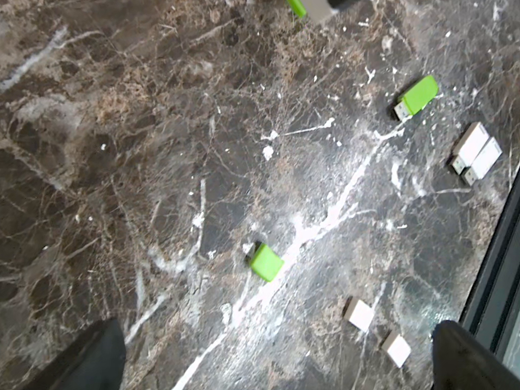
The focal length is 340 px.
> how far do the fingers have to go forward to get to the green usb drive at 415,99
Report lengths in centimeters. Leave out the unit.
21.3
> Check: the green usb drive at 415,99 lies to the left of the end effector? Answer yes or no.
No
